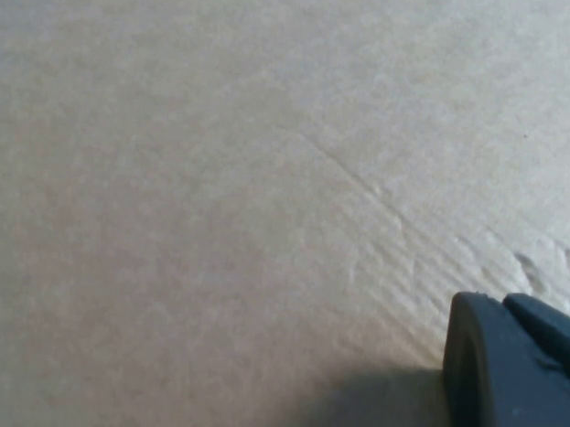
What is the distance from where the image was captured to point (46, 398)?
11.6 centimetres

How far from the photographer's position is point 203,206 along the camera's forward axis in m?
0.147

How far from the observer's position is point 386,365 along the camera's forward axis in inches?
5.06

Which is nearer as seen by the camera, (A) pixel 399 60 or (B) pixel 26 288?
(B) pixel 26 288

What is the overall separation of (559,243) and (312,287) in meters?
0.073

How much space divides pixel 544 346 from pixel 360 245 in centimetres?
5.8

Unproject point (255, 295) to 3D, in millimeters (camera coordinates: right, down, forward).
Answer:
(-7, 20, 134)

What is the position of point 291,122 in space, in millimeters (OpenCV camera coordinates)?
(2, -28, 168)

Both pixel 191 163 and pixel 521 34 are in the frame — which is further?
pixel 521 34

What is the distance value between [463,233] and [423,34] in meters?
0.084

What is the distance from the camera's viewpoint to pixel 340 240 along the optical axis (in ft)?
0.480

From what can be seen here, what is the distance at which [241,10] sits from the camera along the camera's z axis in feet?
0.635

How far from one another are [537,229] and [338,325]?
0.223 ft

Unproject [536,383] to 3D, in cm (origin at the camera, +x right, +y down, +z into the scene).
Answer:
(3.7, 2.5, 8.3)

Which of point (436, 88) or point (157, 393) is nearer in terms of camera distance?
point (157, 393)

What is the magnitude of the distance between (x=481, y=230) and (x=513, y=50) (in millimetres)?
84

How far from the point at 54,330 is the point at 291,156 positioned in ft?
0.252

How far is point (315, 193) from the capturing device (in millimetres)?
154

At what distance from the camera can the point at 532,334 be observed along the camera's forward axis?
9.9 centimetres

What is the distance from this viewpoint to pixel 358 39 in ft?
0.635

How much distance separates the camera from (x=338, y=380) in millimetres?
125
